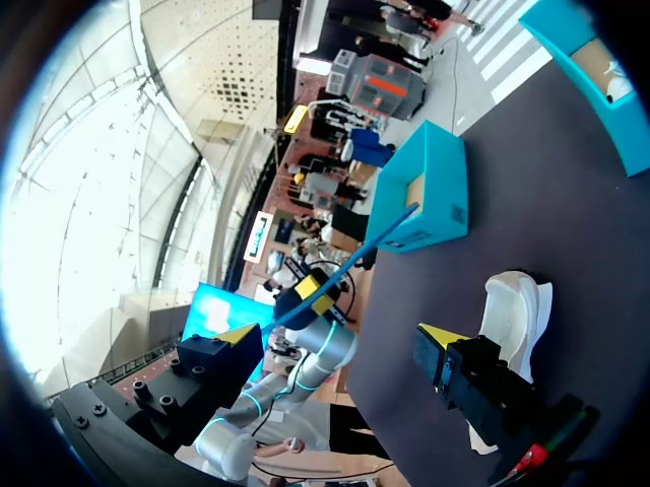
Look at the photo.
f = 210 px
please estimate depth for the shoe at pixel (518,305)
A) 0.6 ft
B) 0.4 ft
C) 0.9 ft
D) 1.3 ft
A)
How far into the scene is the spot at (420,119), counting from the camera?
A) 37.0 ft
B) 4.1 ft
C) 8.5 ft
D) 17.7 ft
C)
What's the distance to the spot at (499,324) from the camera position?
A) 2.8 ft
B) 0.4 ft
C) 1.4 ft
D) 0.7 ft
D)
What's farther from the viewpoint: the spot at (404,135) or the spot at (511,293)?
A) the spot at (511,293)
B) the spot at (404,135)
B)
How far is the spot at (356,127) from where the picture was taken?
A) 16.0 ft
B) 10.3 ft
C) 24.8 ft
A)
The spot at (392,333) and the spot at (247,93): which is further from the camera?
A) the spot at (392,333)
B) the spot at (247,93)
B)
